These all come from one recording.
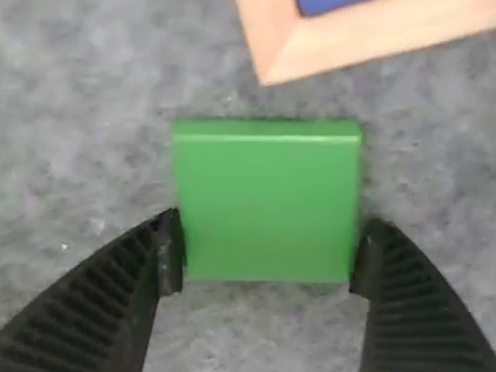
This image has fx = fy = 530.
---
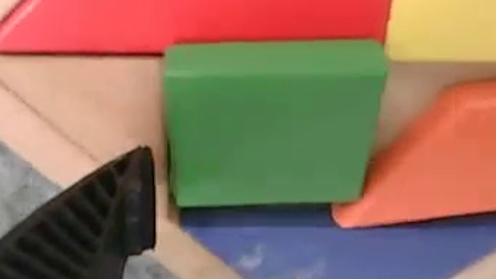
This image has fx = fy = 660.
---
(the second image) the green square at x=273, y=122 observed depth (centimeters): 12.1
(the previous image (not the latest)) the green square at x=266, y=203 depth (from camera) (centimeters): 11.9
